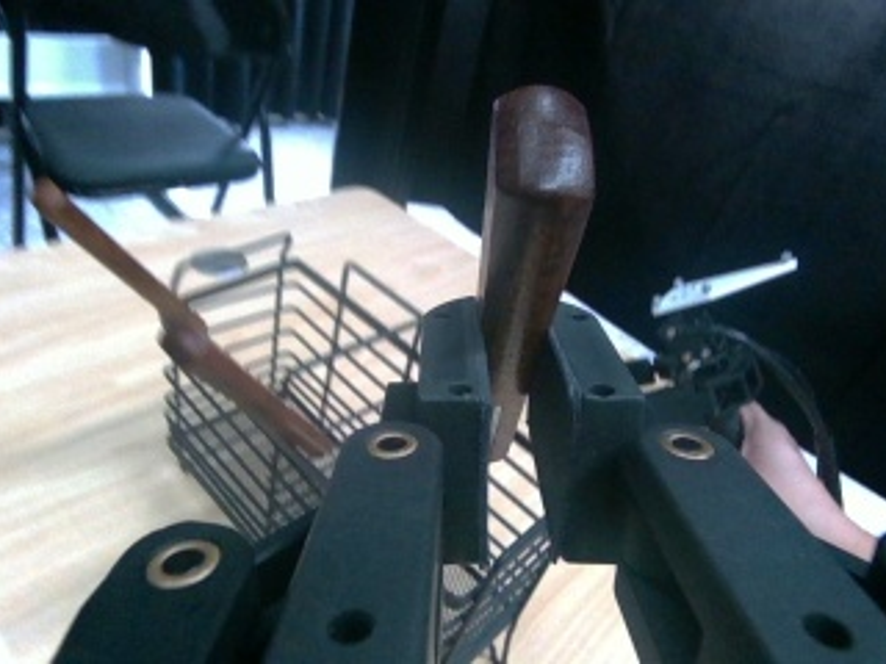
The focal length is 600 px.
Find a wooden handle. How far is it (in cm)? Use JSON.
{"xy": [192, 352], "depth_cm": 16.4}
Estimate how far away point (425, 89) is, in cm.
149.3
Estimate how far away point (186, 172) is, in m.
1.08
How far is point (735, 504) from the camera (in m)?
0.06
